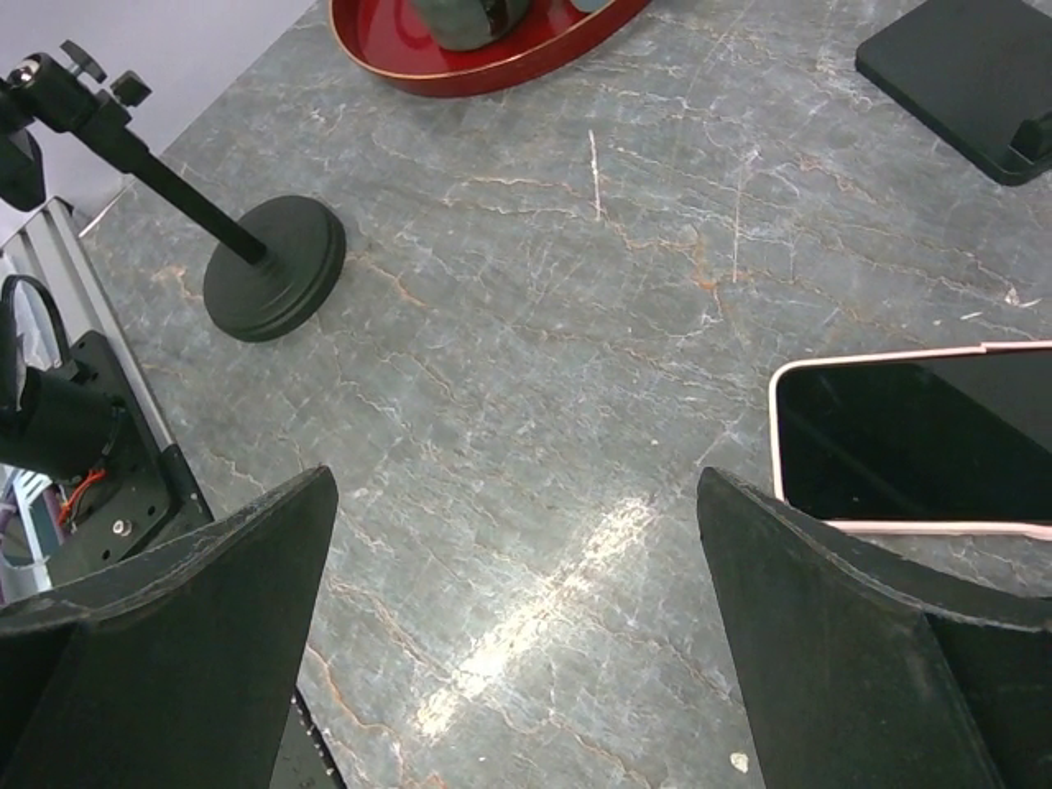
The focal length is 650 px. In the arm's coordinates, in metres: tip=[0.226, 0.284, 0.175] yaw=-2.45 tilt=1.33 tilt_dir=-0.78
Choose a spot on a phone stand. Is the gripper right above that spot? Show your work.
Phone stand: at (965, 64)
Where the gripper would land: (646, 588)
Offset right in the image ≈ 0.182 m
Offset up in the image ≈ 0.236 m
Image right, in the arm's axes = (cos(yaw), sin(yaw)) = (cos(-2.45), sin(-2.45)) = (-0.770, -0.638)
Image up, in the arm's axes = (-sin(yaw), cos(yaw)) = (0.638, -0.770)
Move = offset right × image right + offset up × image up = 0.182 × (-0.770, -0.638) + 0.236 × (0.638, -0.770) = (0.010, -0.298) m
New position = tip + move = (0.226, 0.284) + (0.010, -0.298) = (0.236, -0.014) m
Length of the move = √(0.010² + (-0.298)²) = 0.298 m
Lined up (within 0.02 m)? 0.298 ≥ 0.02, so no
